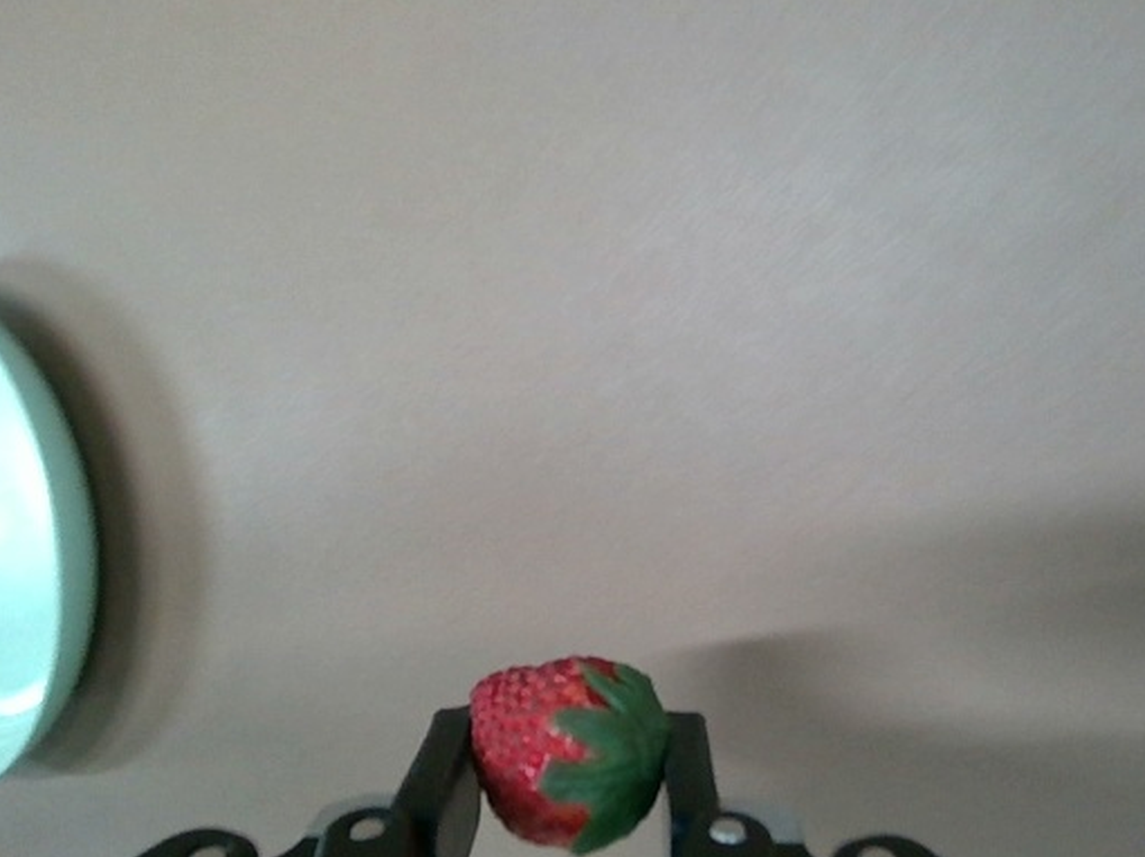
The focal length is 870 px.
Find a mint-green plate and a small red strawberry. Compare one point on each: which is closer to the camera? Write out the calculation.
Mint-green plate: at (1, 510), depth ≈ 32.2 cm
Small red strawberry: at (573, 730), depth ≈ 14.2 cm
Compare the depths: 14.2 < 32.2
Answer: small red strawberry
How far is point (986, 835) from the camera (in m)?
0.192
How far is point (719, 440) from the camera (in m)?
0.212
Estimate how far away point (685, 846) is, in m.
0.114
